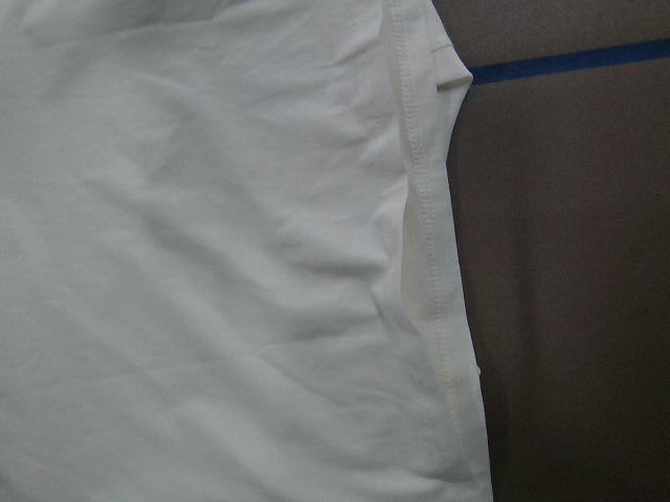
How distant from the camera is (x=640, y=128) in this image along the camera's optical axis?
0.844 feet

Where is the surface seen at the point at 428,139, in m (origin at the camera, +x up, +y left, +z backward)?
(0.062, -0.052, -0.274)

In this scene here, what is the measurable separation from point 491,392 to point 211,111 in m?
0.236

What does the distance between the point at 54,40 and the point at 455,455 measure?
365mm

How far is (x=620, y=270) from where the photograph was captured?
0.854 feet

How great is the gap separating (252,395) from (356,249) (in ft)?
0.363

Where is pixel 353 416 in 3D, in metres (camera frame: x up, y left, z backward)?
(-0.099, -0.010, -0.285)

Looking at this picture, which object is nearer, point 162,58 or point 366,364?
point 366,364

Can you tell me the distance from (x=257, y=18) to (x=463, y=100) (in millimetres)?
134

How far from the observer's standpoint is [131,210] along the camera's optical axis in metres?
0.310

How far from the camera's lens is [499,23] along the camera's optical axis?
0.269m

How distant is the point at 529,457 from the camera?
27.0cm

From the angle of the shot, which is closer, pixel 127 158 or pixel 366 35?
pixel 366 35

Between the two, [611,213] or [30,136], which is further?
[30,136]

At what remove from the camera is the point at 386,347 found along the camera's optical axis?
27.9 cm

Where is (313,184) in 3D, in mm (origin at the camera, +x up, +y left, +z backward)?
(38, 14, -287)

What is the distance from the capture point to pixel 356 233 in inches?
11.10

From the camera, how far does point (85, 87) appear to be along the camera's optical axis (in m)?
0.315

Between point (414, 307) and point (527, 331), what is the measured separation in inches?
2.50

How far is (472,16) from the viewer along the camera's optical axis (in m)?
0.272

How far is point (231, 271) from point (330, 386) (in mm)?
92
